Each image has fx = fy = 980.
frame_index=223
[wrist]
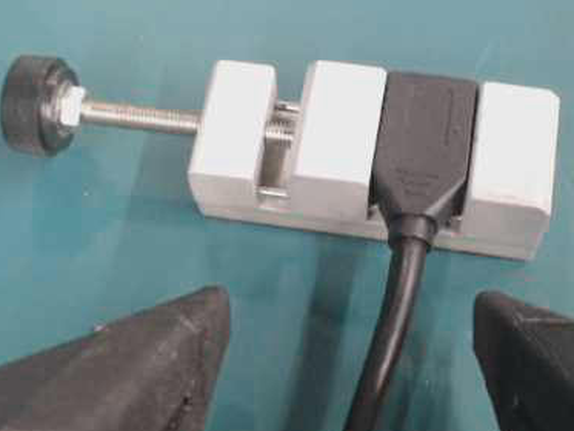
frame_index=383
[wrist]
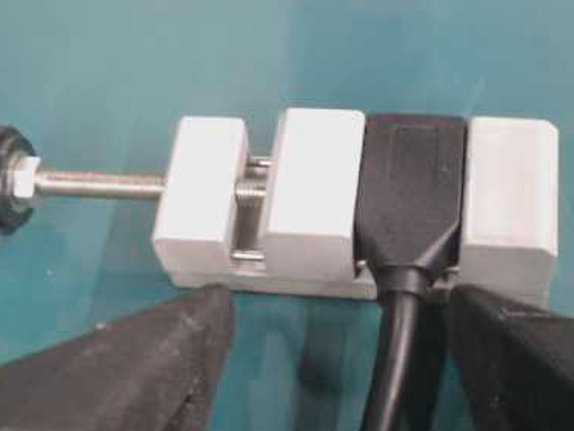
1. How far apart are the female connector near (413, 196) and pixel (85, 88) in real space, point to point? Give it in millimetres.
82
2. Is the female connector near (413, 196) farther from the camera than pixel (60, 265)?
No
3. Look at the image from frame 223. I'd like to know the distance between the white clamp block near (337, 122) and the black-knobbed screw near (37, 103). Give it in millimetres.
57
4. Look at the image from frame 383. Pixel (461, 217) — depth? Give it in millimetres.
146
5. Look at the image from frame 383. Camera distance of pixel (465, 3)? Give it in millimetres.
201
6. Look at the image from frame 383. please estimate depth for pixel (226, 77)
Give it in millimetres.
197
